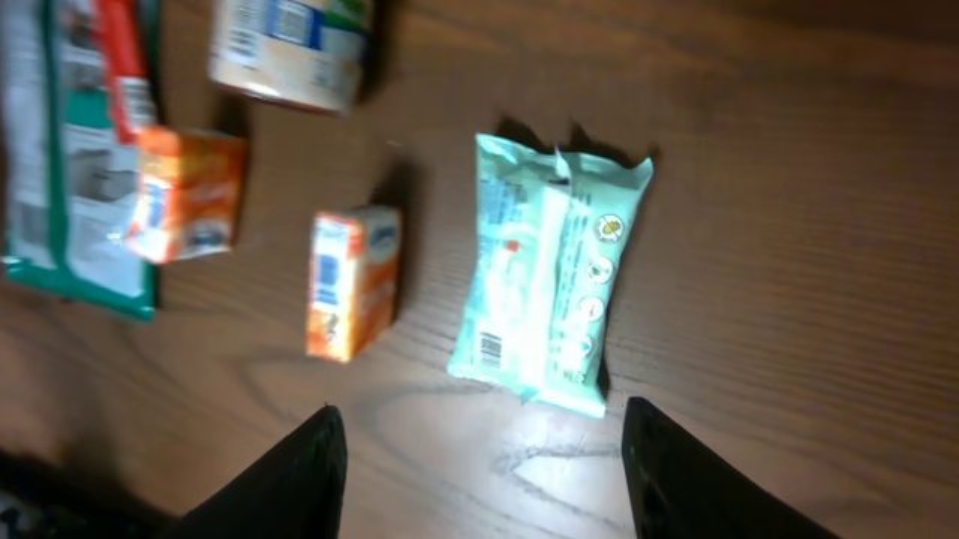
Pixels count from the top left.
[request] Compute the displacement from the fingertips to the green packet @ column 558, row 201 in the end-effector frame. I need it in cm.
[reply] 4 cm right, 1 cm up, 14 cm forward
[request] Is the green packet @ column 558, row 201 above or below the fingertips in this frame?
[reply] above
